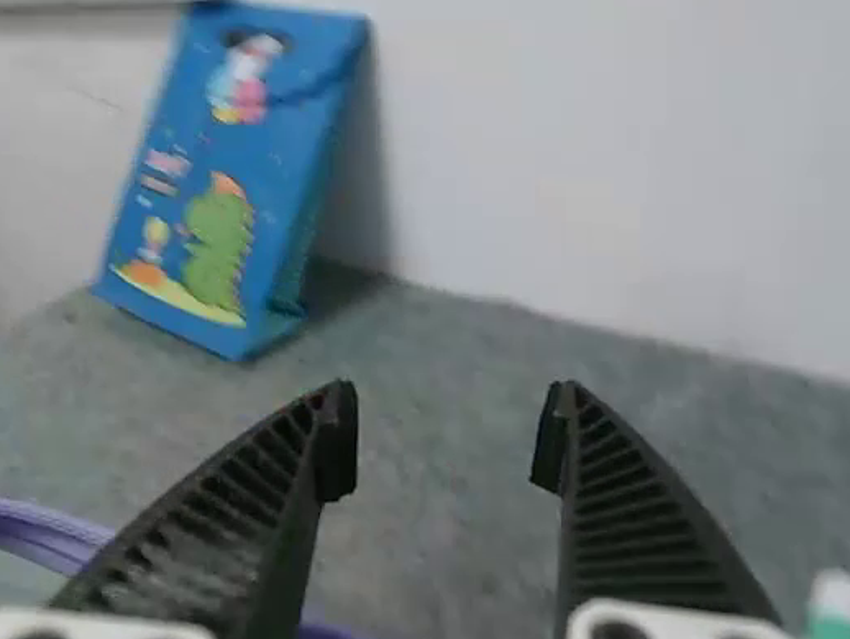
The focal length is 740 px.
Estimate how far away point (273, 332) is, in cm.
54.2
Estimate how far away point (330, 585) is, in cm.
35.9
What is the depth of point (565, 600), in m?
0.079
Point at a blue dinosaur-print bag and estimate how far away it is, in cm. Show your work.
Location: (232, 176)
Opposite edges: (186, 339), (289, 8)
Size in pixels = √((289 − 186)² + (339 − 8)²) = 347 px
True size ≈ 26.2 cm
Depth = focal length × true size / size in pixels = 740 × 26.2 / 347 = 55.9 cm
